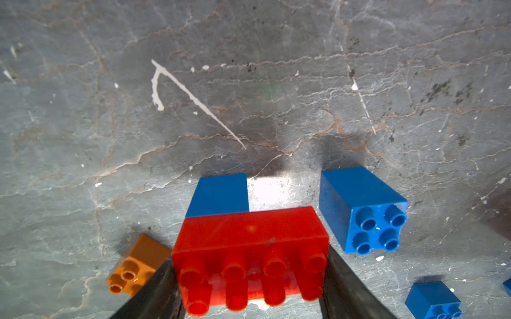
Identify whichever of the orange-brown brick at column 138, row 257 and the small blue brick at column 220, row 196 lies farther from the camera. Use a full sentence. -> Seen from the camera, of the orange-brown brick at column 138, row 257 and the small blue brick at column 220, row 196 the further one is the orange-brown brick.
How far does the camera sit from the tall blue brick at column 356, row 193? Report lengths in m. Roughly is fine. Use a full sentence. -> From where the picture was taken, the tall blue brick at column 356, row 193 is about 0.10 meters away.
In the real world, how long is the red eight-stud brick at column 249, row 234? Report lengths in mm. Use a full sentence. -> Along its longest axis, the red eight-stud brick at column 249, row 234 measures 61 millimeters.
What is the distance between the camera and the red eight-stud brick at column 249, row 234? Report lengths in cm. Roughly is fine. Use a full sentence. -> In camera coordinates, the red eight-stud brick at column 249, row 234 has a depth of 7 centimeters.
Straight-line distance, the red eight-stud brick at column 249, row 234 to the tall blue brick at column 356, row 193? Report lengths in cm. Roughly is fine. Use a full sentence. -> A straight line from the red eight-stud brick at column 249, row 234 to the tall blue brick at column 356, row 193 would be 7 centimeters long.
